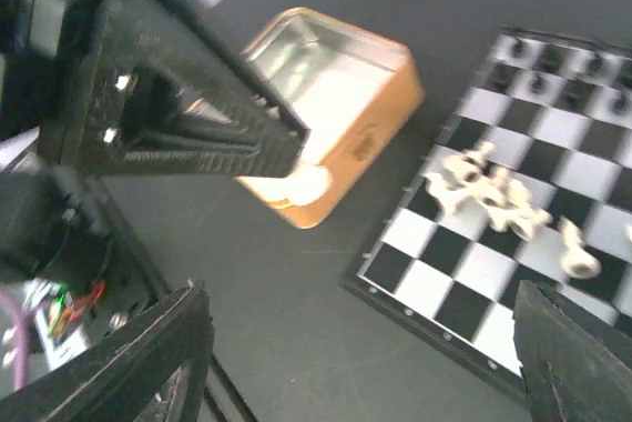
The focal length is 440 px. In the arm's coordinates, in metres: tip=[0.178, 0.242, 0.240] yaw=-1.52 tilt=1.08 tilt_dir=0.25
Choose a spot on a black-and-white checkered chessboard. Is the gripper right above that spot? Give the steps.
Black-and-white checkered chessboard: at (445, 274)
Where the gripper would land: (483, 398)
Gap right in the image: about -0.013 m
Gap up in the image: about 0.077 m
Image right, in the arm's axes = (cos(yaw), sin(yaw)) = (cos(-1.52), sin(-1.52)) = (0.051, -0.999)
Image up, in the arm's axes = (-sin(yaw), cos(yaw)) = (0.999, 0.051)
Move = gap right * image right + gap up * image up = -0.013 * (0.051, -0.999) + 0.077 * (0.999, 0.051) = (0.076, 0.017) m
New position = tip + move = (0.178, 0.242) + (0.076, 0.017) = (0.254, 0.259) m
Distance to move = sqrt(0.076^2 + 0.017^2) = 0.078 m
Lined up (within 0.02 m)? 0.078 >= 0.02, so no
